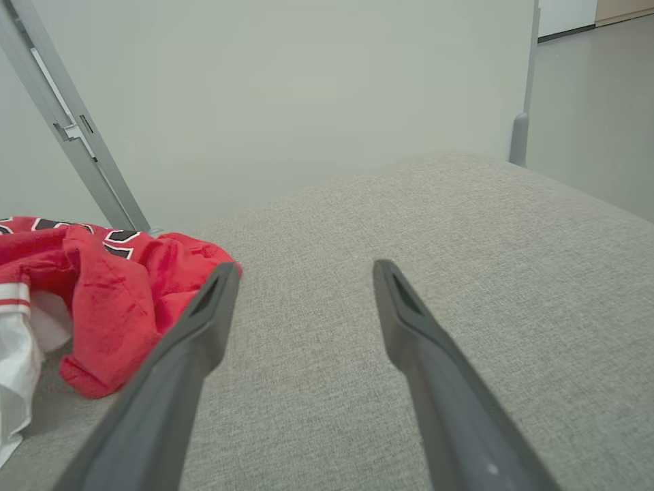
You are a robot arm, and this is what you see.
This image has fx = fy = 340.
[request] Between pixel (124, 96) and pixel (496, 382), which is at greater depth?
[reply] pixel (124, 96)
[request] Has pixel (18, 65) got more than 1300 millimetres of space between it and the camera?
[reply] no
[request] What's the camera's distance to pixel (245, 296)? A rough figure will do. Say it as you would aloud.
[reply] two hundred sixty-nine millimetres
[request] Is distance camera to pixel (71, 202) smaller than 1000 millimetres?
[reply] yes
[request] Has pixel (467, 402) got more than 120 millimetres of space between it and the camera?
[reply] no
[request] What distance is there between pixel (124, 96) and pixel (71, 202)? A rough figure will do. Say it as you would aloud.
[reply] two hundred fifty millimetres
